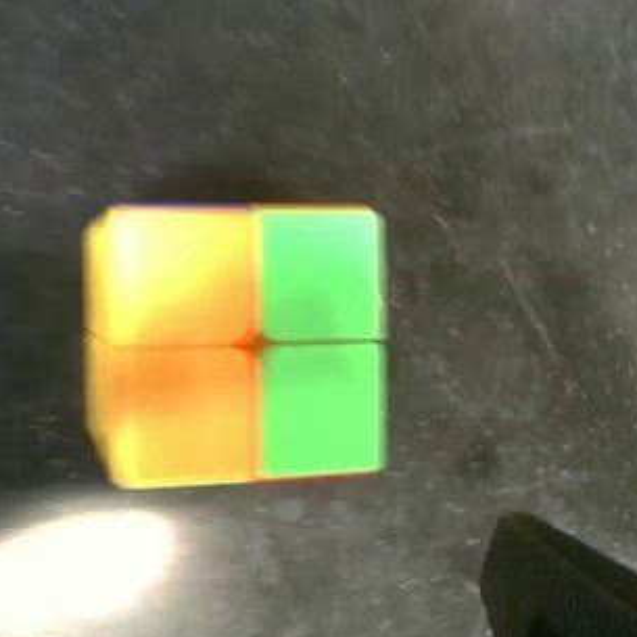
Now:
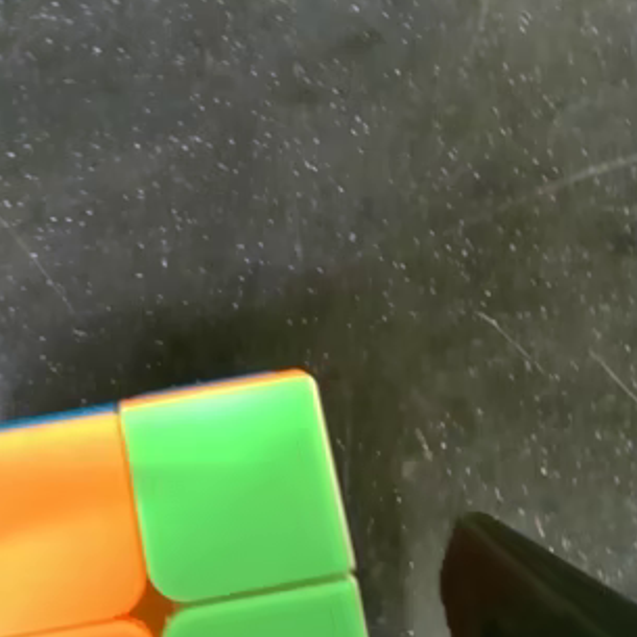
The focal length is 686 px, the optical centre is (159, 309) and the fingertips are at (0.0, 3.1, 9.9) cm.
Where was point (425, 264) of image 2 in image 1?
[407, 172]
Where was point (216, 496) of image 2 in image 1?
[309, 277]
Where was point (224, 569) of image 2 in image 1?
[307, 324]
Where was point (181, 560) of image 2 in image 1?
[282, 314]
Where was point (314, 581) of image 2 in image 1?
[363, 341]
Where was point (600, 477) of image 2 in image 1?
[485, 342]
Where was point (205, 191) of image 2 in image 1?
[265, 81]
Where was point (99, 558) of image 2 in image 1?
[225, 304]
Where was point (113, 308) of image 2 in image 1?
[184, 157]
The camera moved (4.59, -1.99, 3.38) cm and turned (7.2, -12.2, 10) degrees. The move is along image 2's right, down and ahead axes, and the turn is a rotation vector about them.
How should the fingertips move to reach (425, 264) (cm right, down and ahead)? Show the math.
In image 1: (407, 172)
Lens distortion: small
With the camera's turn undone = (407, 172) rotated by (-7.2, 12.2, -10) degrees = (557, 193)
Disparity in x = 557 - 425 = 132 px
Pixels from centre = 557 - 159 = 398 px
Depth = (focal length · move right - pixels from centre · move ahead) / disparity = (686 · 4.59 - 398 · 3.38) / 132 = (3148.74 - 1345.24) / 132 = 1803.5 / 132 = 13.7 cm
Right of the camera = (x - centre x) · depth / focal length = (425 - 159) · 13.7 / 686 = 5.3 cm
Down from the camera = (y - centre y) · depth / focal length = (264 - 309) · 13.7 / 686 = -0.9 cm
From the fingertips = (right, down, depth) - fingertips = (5.3, -0.9, 13.7) - (0.0, 3.1, 9.9) = (5.3, -4.0, 3.8) cm
Would the fingertips close on that exact spot? no
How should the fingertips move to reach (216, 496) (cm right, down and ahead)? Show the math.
In image 1: (309, 277)
Lens distortion: small
With the camera's turn undone = (309, 277) rotated by (-7.2, 12.2, -10) degrees = (471, 323)
Disparity in x = 471 - 216 = 255 px
Pixels from centre = 471 - 159 = 312 px
Depth = (focal length · move right - pixels from centre · move ahead) / disparity = (686 · 4.59 - 312 · 3.38) / 255 = (3148.74 - 1054.56) / 255 = 2094.18 / 255 = 8.2 cm
Right of the camera = (x - centre x) · depth / focal length = (216 - 159) · 8.2 / 686 = 0.7 cm
Down from the camera = (y - centre y) · depth / focal length = (496 - 309) · 8.2 / 686 = 2.2 cm
From the fingertips = (right, down, depth) - fingertips = (0.7, 2.2, 8.2) - (0.0, 3.1, 9.9) = (0.7, -0.9, -1.7) cm
Would the fingertips close on that exact spot? maybe
